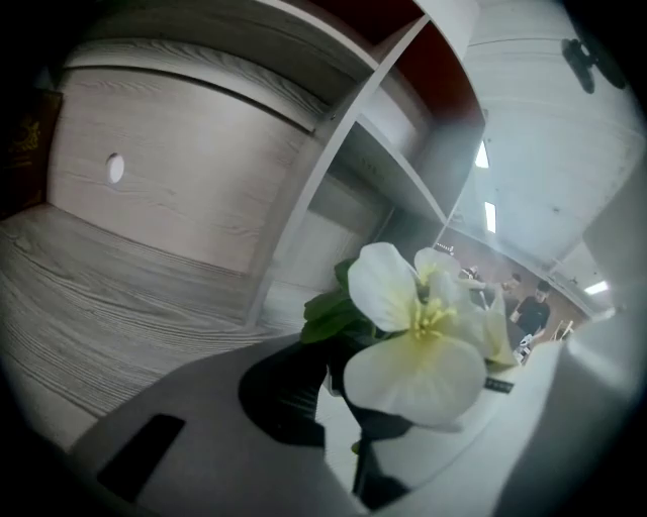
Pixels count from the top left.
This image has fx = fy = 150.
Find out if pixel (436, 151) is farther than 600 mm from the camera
no
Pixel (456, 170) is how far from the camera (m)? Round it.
0.23 m
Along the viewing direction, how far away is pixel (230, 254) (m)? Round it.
0.25 m
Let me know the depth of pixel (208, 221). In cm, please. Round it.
21 cm
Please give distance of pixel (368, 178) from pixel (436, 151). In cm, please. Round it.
21 cm
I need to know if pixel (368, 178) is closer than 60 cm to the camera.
yes
